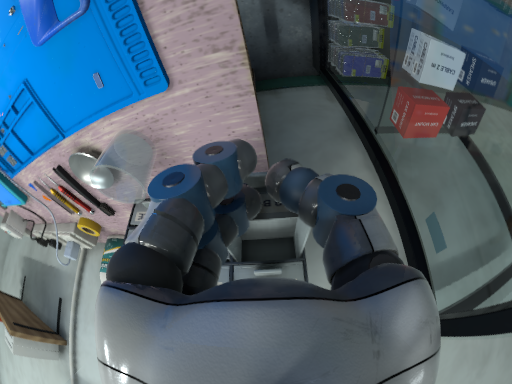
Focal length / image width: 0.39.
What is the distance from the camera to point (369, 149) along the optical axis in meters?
0.42

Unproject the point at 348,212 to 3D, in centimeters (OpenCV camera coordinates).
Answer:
(3.4, 0.8, 6.8)

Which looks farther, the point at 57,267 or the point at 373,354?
the point at 57,267

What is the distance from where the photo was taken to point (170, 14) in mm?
84

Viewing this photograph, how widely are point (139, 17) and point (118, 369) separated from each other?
169mm

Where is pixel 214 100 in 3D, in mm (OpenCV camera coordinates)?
(-34, -74, 147)

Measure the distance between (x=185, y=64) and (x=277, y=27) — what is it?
772 millimetres

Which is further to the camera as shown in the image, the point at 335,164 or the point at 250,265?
the point at 335,164

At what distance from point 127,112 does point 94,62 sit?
2.30 inches

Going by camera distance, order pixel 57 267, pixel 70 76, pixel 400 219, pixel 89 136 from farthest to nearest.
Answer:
pixel 57 267 > pixel 400 219 > pixel 89 136 > pixel 70 76

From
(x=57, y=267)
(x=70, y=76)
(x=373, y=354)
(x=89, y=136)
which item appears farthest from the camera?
(x=57, y=267)

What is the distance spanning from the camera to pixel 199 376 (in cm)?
2.1

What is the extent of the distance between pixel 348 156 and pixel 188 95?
487mm

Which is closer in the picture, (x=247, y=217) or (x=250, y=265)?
(x=247, y=217)

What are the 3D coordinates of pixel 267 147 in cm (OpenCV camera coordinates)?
(3.4, -13.2, 57.9)

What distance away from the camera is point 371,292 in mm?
37

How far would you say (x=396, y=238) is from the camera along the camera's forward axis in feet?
1.19

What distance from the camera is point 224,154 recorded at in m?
0.09

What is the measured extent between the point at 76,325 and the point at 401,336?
763 mm

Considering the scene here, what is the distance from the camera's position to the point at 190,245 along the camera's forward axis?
0.198ft

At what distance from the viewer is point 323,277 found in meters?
0.36

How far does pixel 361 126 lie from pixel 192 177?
506mm

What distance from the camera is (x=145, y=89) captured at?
125mm
